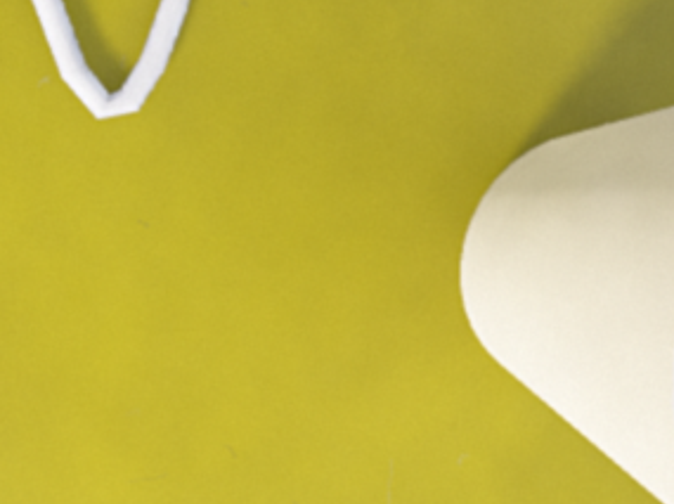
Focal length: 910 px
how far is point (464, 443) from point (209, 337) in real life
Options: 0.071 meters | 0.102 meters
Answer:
0.071 meters
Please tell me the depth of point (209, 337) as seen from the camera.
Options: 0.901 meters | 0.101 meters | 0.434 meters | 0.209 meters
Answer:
0.209 meters
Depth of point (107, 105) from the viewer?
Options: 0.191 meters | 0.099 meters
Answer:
0.191 meters
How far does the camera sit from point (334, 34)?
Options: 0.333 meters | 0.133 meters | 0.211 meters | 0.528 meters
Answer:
0.211 meters
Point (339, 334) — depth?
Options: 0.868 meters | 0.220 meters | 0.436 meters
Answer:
0.220 meters
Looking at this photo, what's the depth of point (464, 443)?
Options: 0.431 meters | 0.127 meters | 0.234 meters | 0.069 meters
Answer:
0.234 meters
